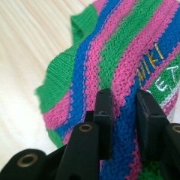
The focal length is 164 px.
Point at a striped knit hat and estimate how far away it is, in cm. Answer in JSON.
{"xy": [127, 56], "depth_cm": 10.6}
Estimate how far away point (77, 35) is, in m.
0.177
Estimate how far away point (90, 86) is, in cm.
10.7
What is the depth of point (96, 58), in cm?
11.4
